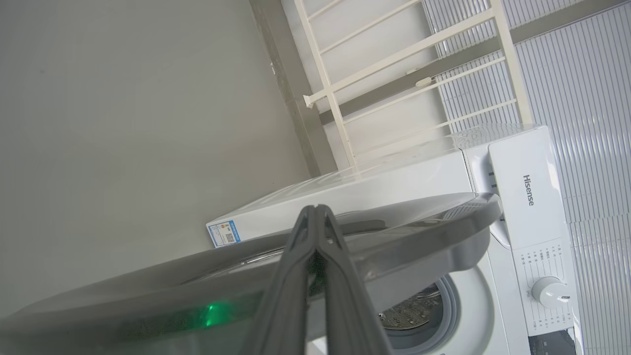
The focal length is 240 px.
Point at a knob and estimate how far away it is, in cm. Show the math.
Pixel: (549, 291)
Edges: (536, 281), (565, 303)
Size in pixels = √((565 - 536)² + (303 - 281)²) = 36 px
True size ≈ 5.3 cm
Distance = focal length × true size / size in pixels = 240 × 5.3 / 36 = 35.3 cm
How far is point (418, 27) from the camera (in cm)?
86.6
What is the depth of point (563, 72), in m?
0.716
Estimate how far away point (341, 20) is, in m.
0.978
